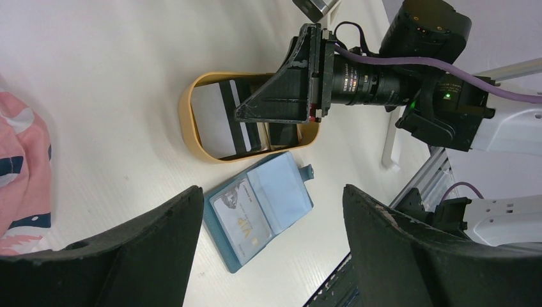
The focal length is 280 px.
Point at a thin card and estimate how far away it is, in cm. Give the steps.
Location: (238, 210)
Edge pixels: (227, 187), (258, 251)
Size in the image = √((258 - 227)² + (251 - 187)²) = 71 px
True size ≈ 9.4 cm
Depth = focal length · true size / size in the image = 280 · 9.4 / 71 = 37.1 cm
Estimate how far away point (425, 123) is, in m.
0.297
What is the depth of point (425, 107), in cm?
29.3
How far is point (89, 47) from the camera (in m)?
0.271
